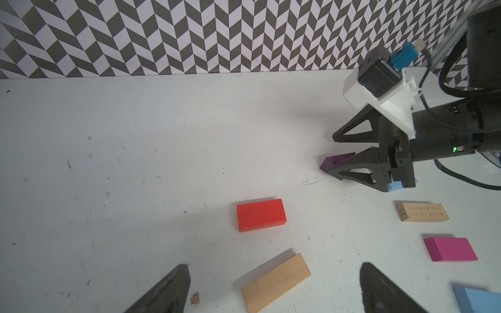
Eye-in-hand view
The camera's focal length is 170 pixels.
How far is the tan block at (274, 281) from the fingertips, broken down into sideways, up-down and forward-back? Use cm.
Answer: Right: 1.5 centimetres, then down: 10.1 centimetres, then forward: 5.1 centimetres
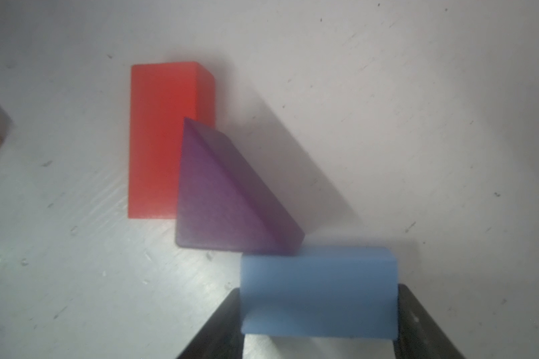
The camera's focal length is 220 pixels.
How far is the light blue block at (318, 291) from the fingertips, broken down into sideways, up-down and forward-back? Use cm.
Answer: Right: 0.4 centimetres, then up: 1.4 centimetres, then back: 1.0 centimetres
